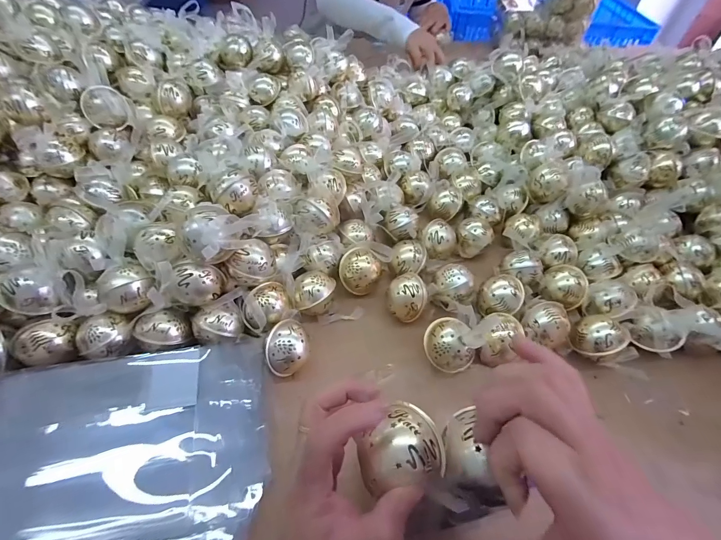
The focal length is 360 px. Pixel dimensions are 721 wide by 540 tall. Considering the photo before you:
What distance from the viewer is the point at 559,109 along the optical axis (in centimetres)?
63.2

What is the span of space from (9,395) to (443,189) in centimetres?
56.6

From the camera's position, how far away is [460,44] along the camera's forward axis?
1009 mm

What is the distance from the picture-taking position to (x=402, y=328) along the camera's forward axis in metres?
0.45

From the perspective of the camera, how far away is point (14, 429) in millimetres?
325

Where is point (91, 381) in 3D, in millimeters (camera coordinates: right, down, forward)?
(-287, 119, 381)

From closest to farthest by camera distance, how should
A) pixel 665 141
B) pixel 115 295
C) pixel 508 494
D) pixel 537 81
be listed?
pixel 508 494 < pixel 115 295 < pixel 665 141 < pixel 537 81

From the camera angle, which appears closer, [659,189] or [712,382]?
[712,382]

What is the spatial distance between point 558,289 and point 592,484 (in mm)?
345

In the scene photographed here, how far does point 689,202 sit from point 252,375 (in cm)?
69.1

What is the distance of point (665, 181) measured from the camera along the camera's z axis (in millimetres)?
567

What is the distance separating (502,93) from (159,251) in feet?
2.21

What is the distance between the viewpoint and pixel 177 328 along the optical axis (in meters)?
0.39

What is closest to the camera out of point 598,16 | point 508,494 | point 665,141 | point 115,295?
point 508,494

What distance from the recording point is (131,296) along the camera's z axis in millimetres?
375

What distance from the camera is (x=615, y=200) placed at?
0.56m

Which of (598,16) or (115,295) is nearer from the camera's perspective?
(115,295)

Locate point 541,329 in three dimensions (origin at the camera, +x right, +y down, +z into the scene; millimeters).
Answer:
(209, 69, 413)

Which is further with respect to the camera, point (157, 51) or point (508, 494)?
point (157, 51)

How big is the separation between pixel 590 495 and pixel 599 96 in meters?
0.69

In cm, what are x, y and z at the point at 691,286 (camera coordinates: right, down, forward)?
(43.5, 2.2, 46.8)

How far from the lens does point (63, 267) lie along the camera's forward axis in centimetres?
37.8
